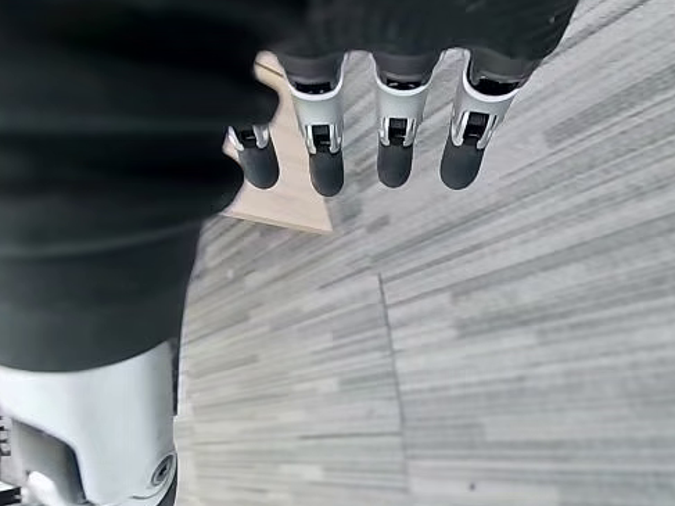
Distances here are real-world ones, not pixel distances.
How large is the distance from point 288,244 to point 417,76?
0.976 meters

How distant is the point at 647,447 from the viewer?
55.7 centimetres

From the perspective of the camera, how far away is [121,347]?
0.262 feet

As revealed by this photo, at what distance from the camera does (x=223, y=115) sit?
0.064m

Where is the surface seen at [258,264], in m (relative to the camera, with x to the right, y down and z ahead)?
(-0.217, 0.031, 1.185)

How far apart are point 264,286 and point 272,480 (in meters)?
0.495

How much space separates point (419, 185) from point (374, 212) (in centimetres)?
11.4

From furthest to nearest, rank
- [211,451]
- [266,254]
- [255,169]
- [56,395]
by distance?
[211,451] → [266,254] → [255,169] → [56,395]

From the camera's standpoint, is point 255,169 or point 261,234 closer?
point 255,169

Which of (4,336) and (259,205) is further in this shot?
(259,205)

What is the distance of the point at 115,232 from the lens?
0.059 meters

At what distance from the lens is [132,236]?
61mm

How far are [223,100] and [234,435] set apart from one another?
4.240 feet

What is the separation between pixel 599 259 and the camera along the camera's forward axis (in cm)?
61.5

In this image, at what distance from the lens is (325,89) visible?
12.0 cm

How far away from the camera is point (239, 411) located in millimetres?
1200

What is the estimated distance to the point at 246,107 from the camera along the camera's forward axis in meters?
0.068

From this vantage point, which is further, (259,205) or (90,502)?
(259,205)

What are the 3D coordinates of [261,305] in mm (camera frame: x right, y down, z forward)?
(-207, 143, 1165)

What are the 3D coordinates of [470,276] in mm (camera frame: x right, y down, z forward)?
(221, 40, 743)

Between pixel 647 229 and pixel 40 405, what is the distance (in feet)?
2.204

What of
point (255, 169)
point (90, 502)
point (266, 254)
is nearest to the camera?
point (90, 502)

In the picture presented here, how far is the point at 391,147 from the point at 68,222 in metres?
0.130
